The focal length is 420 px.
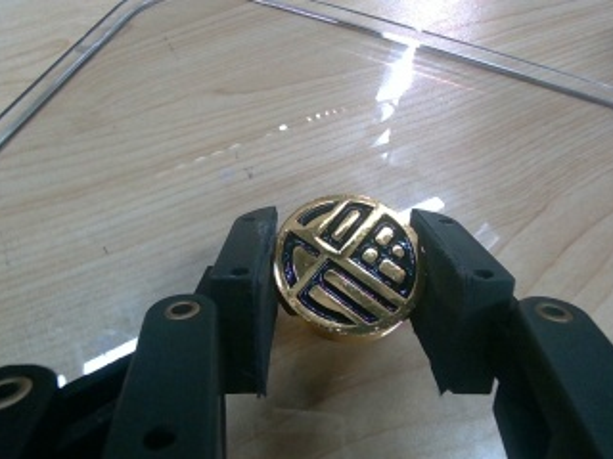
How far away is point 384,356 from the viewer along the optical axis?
0.367 ft

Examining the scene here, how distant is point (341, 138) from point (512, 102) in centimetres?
7.2

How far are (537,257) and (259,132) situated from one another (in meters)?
0.10

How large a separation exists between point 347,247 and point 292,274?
1.3cm

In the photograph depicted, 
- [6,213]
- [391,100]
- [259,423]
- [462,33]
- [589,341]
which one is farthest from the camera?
[462,33]

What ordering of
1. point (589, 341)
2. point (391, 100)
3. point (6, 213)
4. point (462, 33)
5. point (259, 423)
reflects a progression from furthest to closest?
point (462, 33) → point (391, 100) → point (6, 213) → point (259, 423) → point (589, 341)

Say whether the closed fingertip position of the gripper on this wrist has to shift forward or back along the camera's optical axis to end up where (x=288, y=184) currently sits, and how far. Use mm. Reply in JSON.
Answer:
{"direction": "forward", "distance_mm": 24}

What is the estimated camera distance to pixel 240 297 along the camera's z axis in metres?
0.07

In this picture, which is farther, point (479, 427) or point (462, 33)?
point (462, 33)

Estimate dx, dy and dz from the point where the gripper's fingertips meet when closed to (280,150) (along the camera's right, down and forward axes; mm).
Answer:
(-18, -35, 30)

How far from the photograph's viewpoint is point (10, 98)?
14.9 cm

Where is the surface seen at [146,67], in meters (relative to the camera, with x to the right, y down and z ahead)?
(-0.062, -0.062, 0.159)

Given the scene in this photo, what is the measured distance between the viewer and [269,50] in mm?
168

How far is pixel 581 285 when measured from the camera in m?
0.13

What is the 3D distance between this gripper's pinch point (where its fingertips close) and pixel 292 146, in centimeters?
5.0

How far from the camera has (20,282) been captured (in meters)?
0.12

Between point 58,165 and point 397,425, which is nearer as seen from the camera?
point 397,425

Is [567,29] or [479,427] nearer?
[479,427]

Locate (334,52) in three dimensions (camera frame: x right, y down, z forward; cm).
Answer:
(1.1, -7.3, 17.0)

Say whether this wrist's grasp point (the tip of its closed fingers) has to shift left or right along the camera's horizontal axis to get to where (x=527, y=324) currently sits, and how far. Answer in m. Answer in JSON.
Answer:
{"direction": "right", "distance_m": 0.026}

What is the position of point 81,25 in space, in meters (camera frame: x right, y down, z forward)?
(-0.093, -0.084, 0.170)

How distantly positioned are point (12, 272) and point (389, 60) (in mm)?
153

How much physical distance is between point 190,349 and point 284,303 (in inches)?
1.20

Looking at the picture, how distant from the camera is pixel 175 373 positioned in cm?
5.5

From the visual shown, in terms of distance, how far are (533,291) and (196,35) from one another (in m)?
0.16

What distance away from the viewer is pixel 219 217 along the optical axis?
130 millimetres

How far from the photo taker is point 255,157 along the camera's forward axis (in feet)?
0.47
